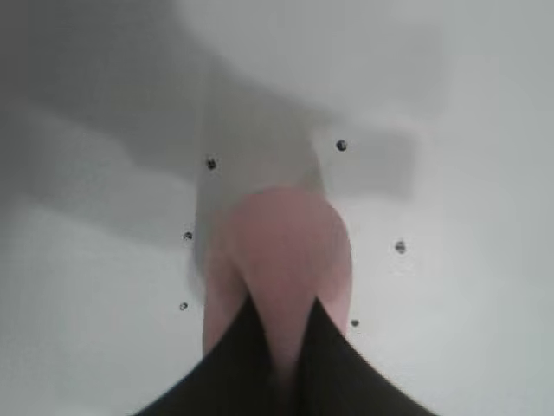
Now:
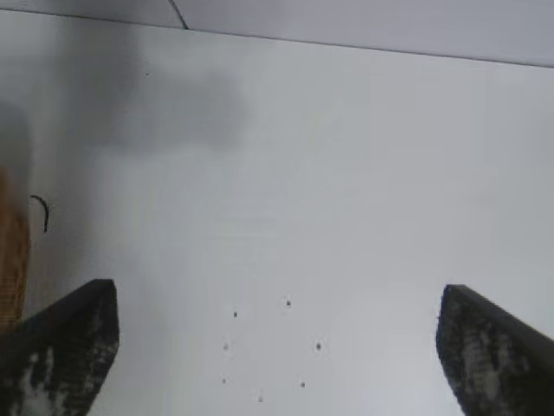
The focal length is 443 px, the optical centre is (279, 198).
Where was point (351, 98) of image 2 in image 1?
out of view
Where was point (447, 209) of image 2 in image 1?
out of view
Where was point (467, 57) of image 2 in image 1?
out of view
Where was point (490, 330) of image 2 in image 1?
on the gripper
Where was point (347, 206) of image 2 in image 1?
out of view
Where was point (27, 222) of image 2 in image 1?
out of view
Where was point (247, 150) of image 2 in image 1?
out of view
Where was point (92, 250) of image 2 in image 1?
out of view
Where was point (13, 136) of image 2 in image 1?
out of view
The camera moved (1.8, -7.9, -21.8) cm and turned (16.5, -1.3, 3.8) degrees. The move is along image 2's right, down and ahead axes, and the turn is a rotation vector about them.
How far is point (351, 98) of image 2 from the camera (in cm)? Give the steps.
In image 1: out of view, so can't triangulate
Depth by eye: about 39.3 cm
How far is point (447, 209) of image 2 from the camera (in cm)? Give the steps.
In image 1: out of view, so can't triangulate
Depth by eye: about 38.4 cm
